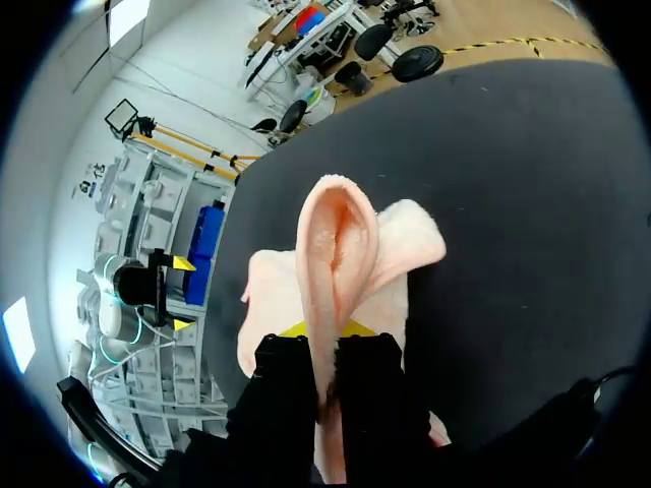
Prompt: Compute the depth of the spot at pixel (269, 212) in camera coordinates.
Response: Roughly 429 mm

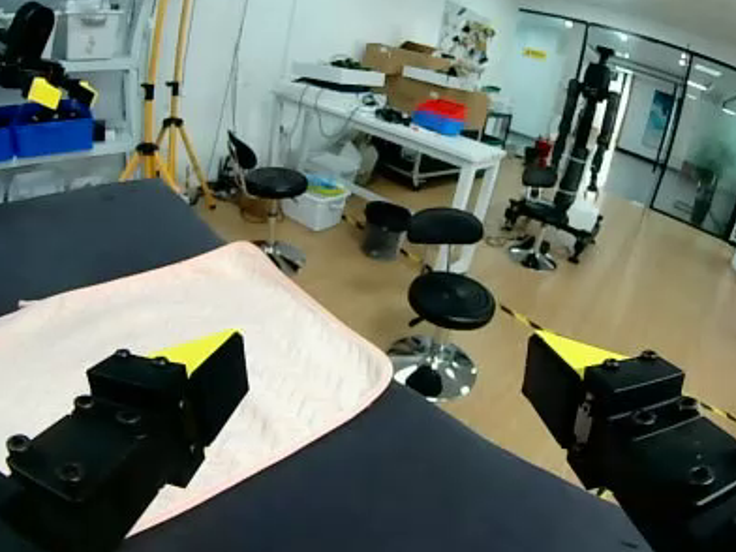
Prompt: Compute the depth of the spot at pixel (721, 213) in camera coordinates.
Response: Roughly 2846 mm

